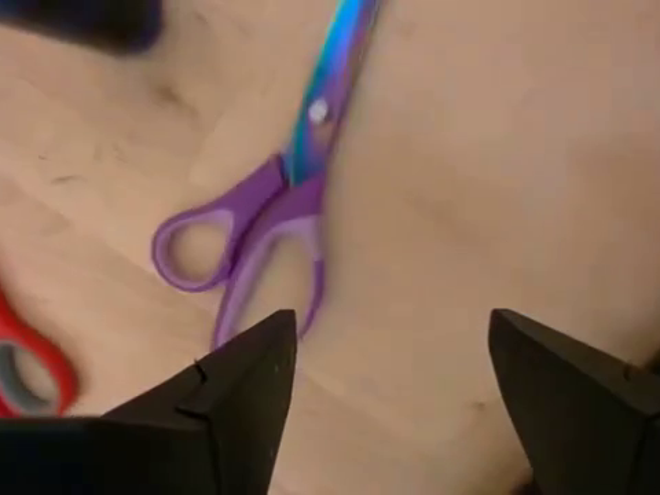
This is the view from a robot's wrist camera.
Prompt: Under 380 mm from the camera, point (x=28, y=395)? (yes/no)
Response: Yes

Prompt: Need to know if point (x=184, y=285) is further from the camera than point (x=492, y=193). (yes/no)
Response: Yes

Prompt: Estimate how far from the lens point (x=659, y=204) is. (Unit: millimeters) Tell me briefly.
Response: Around 160 mm.

